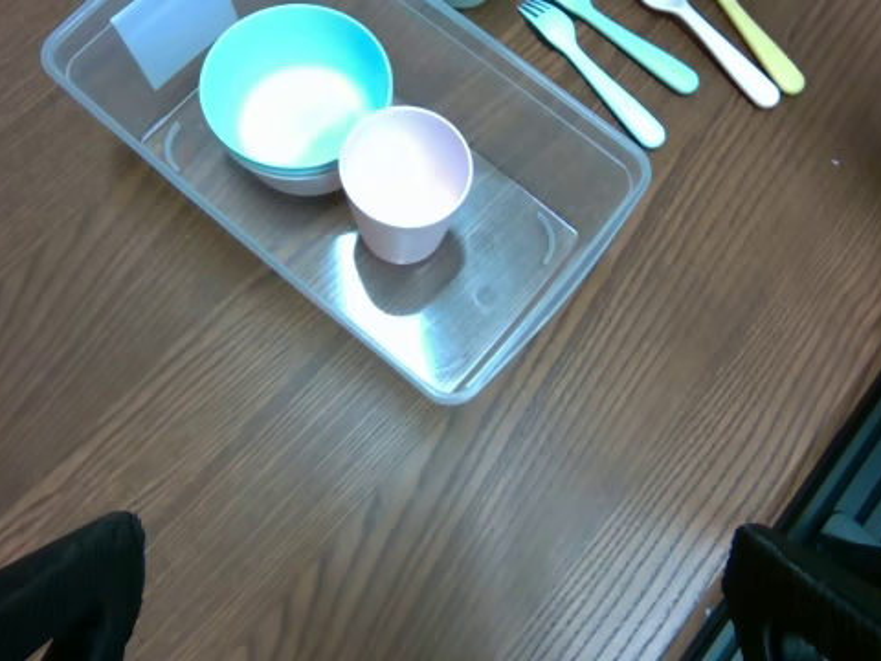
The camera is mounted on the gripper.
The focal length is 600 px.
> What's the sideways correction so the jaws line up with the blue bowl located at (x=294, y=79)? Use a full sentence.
The off-center distance of the blue bowl located at (x=294, y=79) from the gripper centerline is 10 centimeters to the left.
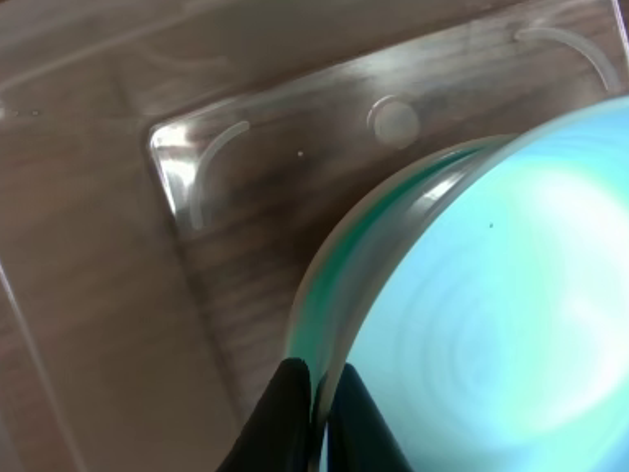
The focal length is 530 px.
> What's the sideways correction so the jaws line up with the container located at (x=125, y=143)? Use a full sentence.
The off-center distance of the container located at (x=125, y=143) from the gripper centerline is 6 centimeters to the left.
